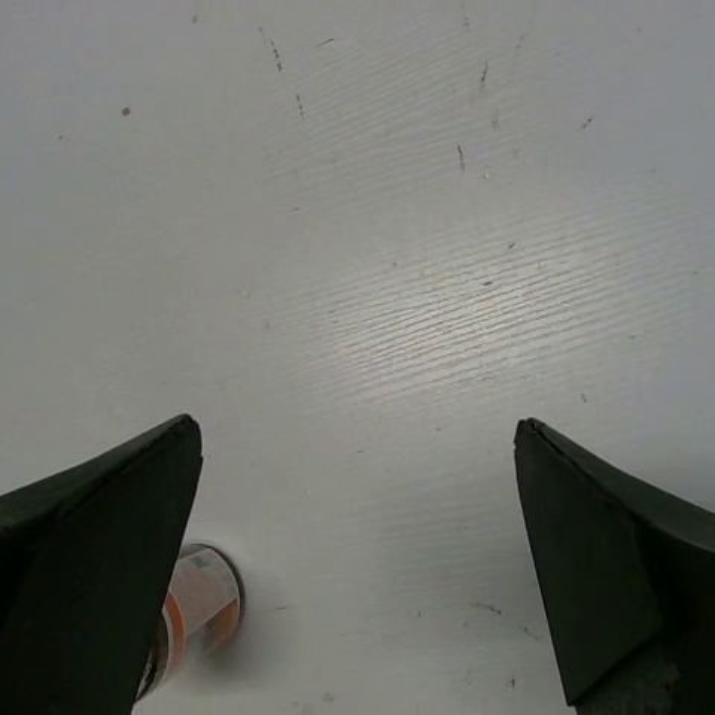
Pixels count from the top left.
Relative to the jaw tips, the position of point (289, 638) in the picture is lower.
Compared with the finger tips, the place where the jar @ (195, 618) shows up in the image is lower.
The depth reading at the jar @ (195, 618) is 28.9 cm.
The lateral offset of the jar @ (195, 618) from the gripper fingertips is 8.6 cm to the left.
